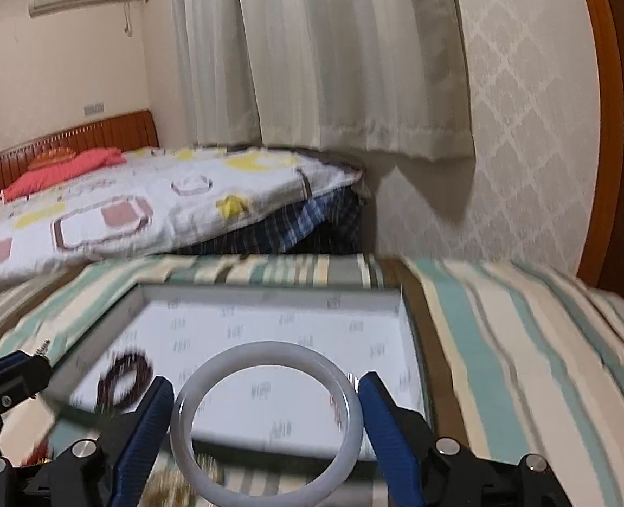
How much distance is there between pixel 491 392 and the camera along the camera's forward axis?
250 mm

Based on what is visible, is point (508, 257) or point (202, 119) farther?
point (202, 119)

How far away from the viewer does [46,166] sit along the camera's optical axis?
1656mm

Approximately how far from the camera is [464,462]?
64 mm

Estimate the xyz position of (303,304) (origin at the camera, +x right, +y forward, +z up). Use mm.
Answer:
(-10, 375, -58)

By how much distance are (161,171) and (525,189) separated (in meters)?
1.198

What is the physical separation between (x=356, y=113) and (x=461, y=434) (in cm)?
91.9

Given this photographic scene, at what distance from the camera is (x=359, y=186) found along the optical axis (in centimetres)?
106.3

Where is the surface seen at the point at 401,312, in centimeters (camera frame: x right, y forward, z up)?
(9.8, 34.6, -6.0)

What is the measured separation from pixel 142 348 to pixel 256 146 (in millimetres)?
1234

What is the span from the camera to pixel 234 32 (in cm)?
116.8

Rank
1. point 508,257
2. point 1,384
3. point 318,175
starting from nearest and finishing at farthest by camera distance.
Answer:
point 1,384, point 508,257, point 318,175

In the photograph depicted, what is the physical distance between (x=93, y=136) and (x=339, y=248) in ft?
7.374

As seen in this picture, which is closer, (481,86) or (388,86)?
(481,86)

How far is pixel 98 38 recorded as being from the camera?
1.914 metres

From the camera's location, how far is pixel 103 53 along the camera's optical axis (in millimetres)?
2001

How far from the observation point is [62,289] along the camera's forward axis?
44.8 cm

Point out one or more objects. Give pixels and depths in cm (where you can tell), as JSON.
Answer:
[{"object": "white jade bangle", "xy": [268, 506]}, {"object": "bed", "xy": [84, 220], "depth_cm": 69.3}]
